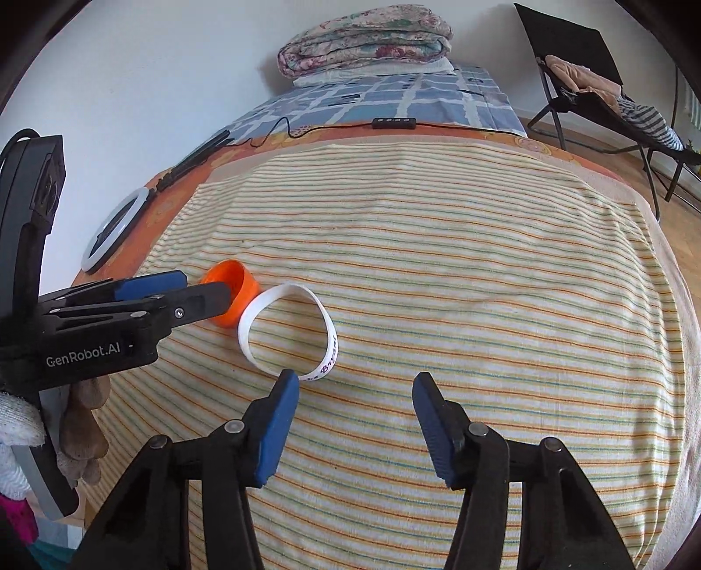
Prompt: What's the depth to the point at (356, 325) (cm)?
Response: Roughly 16.1cm

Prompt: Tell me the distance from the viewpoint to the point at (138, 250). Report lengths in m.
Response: Roughly 0.334m

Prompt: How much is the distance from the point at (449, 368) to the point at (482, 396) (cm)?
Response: Roughly 2.5cm

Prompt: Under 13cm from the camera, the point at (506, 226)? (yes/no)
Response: No

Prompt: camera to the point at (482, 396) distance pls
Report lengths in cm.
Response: Roughly 12.5cm

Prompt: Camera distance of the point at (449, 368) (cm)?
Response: Roughly 13.7cm

